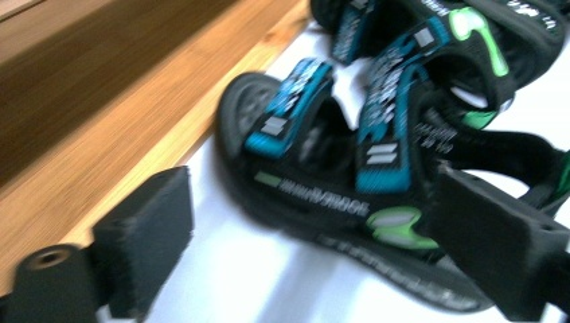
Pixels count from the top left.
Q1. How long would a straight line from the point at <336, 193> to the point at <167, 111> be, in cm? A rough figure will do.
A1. 14

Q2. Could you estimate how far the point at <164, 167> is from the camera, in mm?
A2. 181

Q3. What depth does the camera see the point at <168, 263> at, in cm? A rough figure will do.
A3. 8

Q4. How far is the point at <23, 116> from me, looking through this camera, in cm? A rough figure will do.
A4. 20

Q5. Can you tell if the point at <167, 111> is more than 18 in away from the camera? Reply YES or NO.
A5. NO.

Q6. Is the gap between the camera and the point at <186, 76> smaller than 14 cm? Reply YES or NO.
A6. NO.

